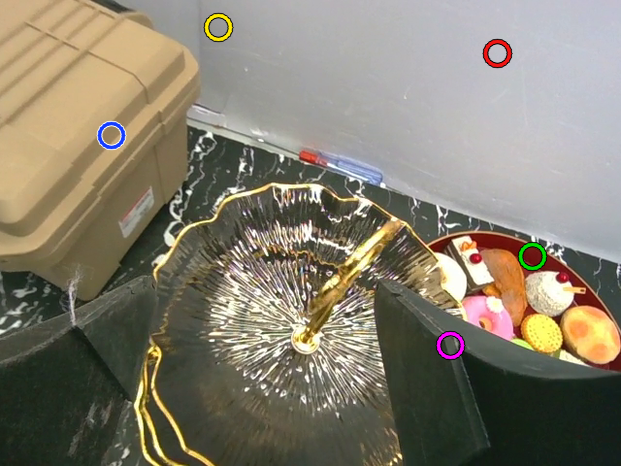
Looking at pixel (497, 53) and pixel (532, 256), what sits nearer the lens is pixel (497, 53).
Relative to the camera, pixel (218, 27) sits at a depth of 18.9 inches.
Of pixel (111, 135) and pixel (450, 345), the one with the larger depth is pixel (111, 135).
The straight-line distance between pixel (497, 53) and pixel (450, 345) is 16.8 inches.
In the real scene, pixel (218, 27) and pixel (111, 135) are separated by 9.6 inches, point to point.
